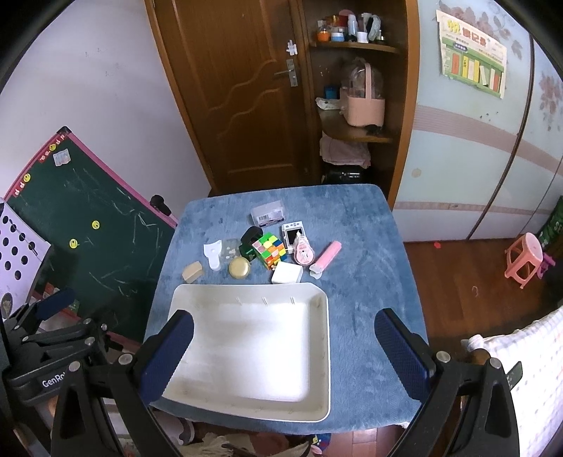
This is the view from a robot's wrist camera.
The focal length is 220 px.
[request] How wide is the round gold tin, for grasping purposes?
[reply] 0.055 metres
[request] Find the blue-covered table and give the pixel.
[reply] 369,316
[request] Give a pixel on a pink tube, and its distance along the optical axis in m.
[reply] 327,259, 0.479 metres
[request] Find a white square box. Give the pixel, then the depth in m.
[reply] 287,274, 0.463 metres
